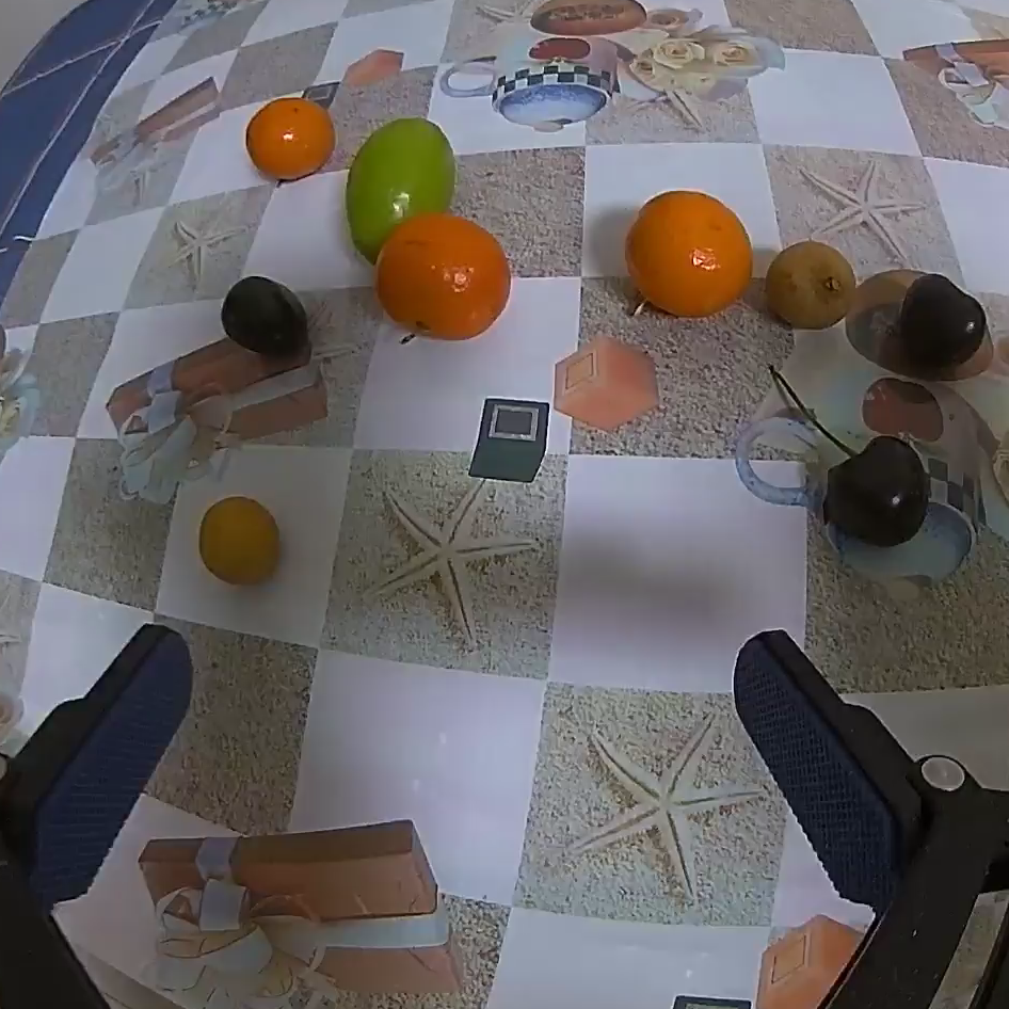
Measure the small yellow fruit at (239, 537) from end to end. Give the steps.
Physical size: about 2.7 cm
Edges: (239, 496), (239, 586)
Apparent size = 586 - 496 = 90 px
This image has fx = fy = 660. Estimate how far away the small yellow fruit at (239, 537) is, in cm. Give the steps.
Depth = focal length * physical size / apparent size = 660 * 2.7 / 90 = 19.8 cm
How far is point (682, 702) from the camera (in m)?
0.15
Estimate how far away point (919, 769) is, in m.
0.06
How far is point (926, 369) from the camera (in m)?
0.16
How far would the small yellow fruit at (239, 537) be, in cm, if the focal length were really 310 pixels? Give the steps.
Depth = focal length * physical size / apparent size = 310 * 2.7 / 90 = 9.3 cm
